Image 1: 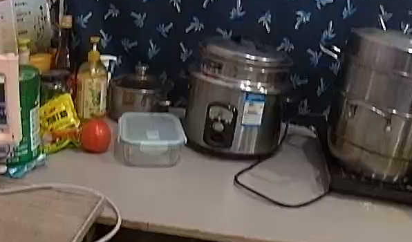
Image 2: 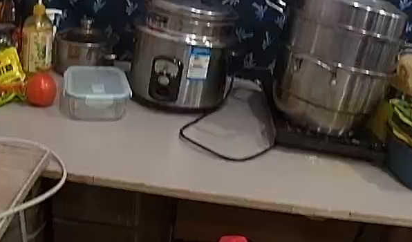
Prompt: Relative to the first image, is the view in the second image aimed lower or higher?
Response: Lower.

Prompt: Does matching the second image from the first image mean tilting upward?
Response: No.

